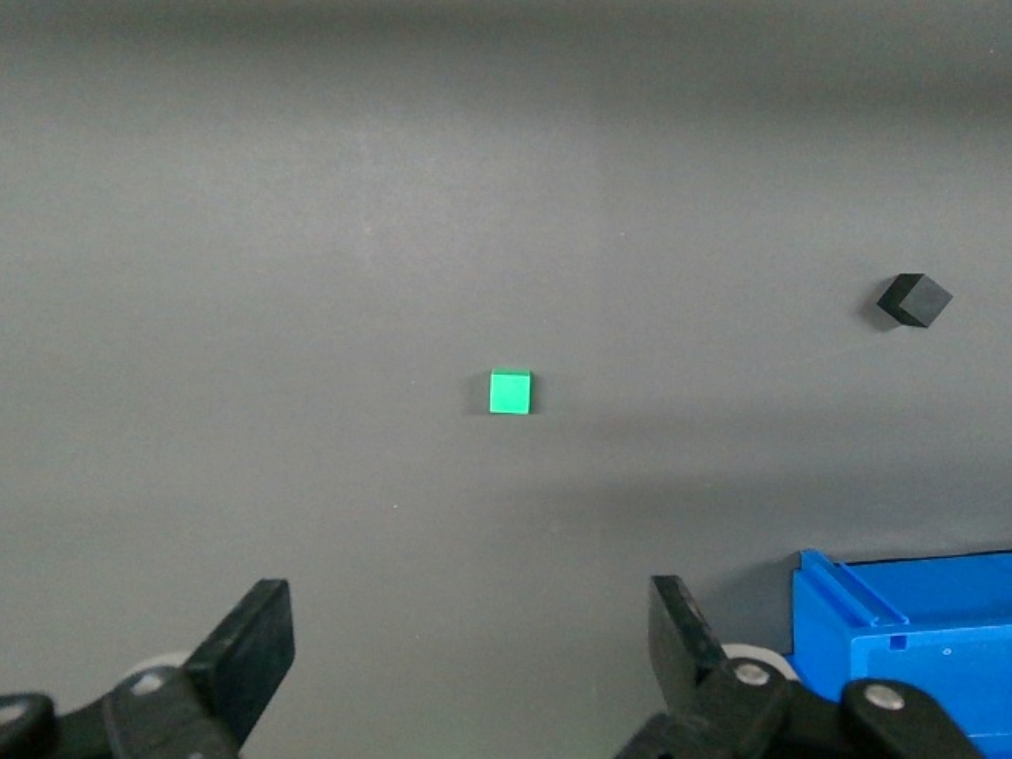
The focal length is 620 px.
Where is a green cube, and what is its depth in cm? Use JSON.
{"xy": [509, 394], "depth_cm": 56.0}
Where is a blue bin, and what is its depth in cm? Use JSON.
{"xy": [884, 625], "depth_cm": 46.0}
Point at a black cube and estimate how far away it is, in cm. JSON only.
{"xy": [914, 298], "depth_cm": 54.8}
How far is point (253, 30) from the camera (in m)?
0.530
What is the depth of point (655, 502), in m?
0.600
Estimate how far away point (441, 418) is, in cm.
58.8
